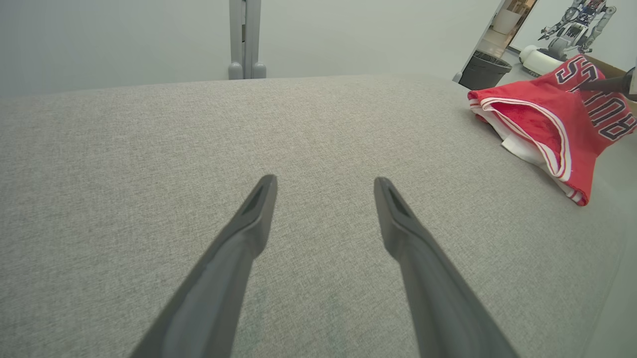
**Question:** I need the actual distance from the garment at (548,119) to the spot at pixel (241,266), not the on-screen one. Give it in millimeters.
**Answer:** Estimated: 485 mm.

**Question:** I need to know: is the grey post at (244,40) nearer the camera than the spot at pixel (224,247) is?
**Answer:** No

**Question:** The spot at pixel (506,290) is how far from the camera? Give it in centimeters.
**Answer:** About 20.1 cm from the camera.

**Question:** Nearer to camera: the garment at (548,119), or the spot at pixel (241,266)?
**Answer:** Pretty sure it's the spot at pixel (241,266).

